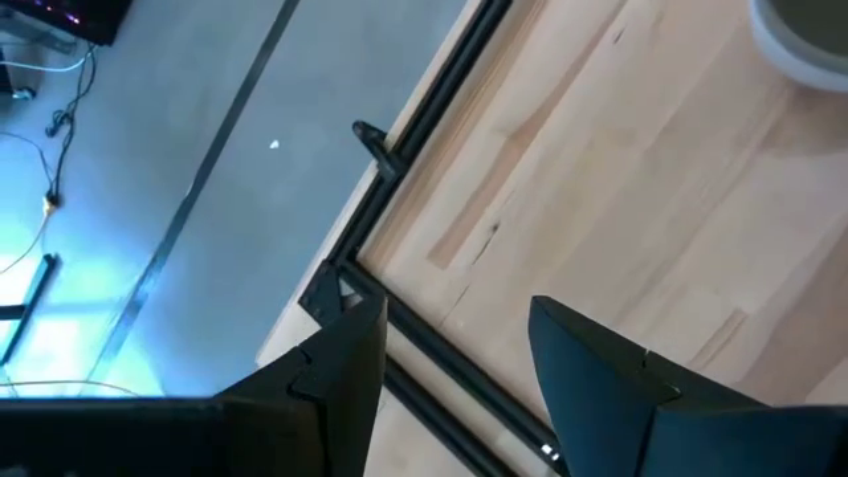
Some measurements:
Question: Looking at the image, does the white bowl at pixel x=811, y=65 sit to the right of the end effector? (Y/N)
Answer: Y

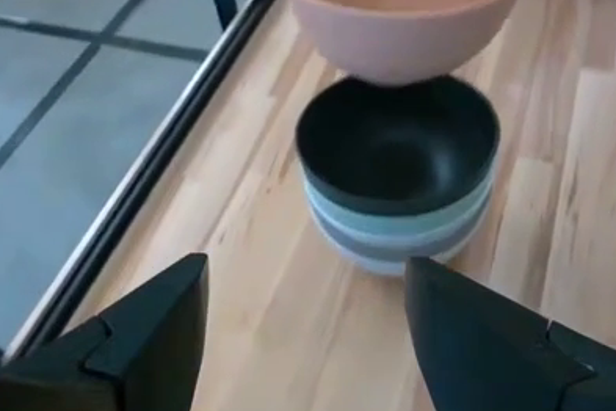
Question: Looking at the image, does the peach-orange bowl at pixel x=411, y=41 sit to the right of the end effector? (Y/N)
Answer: Y

